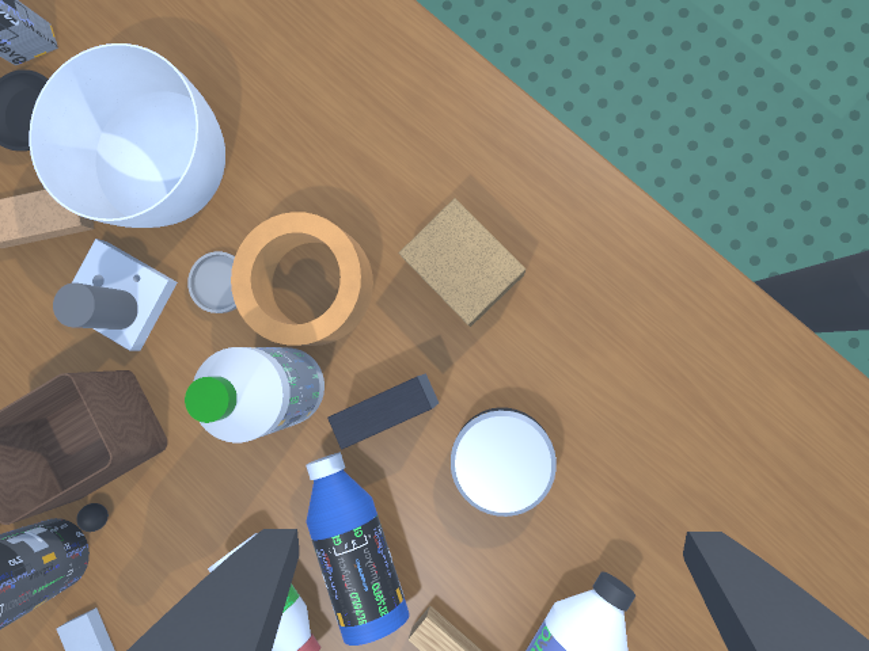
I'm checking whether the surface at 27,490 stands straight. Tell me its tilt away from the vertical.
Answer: around 0 degrees
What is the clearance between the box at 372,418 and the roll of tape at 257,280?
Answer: around 6.0 cm
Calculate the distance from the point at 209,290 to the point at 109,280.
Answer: around 9.0 cm
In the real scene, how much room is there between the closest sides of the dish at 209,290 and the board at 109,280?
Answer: around 1.5 cm
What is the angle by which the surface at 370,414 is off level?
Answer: around 0 degrees
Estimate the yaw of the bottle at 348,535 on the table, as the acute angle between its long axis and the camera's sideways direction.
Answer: around 71 degrees
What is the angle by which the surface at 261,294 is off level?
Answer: around 89 degrees
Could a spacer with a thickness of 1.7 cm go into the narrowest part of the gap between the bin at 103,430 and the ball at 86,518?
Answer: nope
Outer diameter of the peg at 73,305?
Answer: around 3.6 cm
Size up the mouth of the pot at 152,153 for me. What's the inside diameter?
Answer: around 14.3 cm
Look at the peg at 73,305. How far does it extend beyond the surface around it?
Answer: around 5.9 cm
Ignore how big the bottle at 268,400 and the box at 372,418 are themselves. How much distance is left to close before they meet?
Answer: around 2.3 cm
